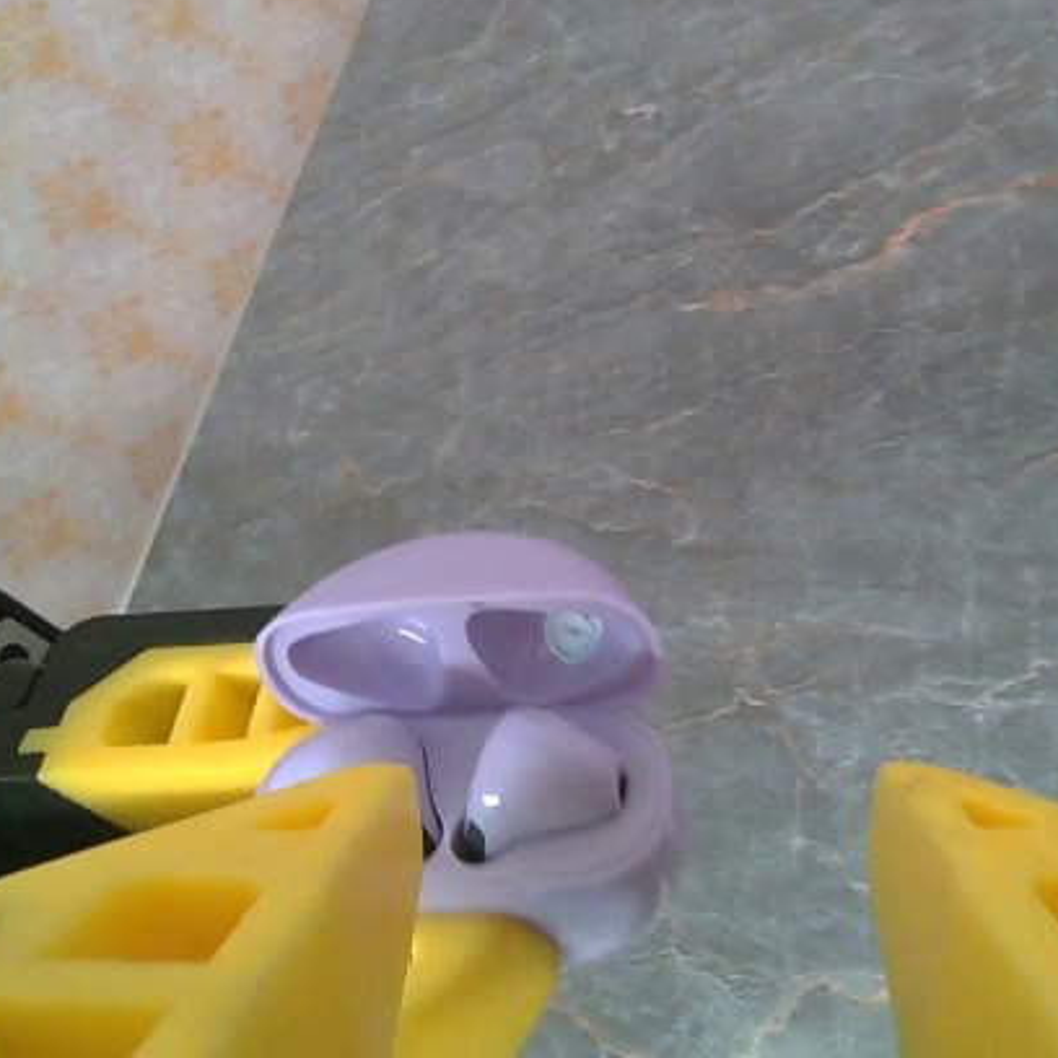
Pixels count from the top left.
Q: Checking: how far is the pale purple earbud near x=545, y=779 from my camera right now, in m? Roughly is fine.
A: 0.11 m
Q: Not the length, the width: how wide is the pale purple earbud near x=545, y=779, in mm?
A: 15 mm
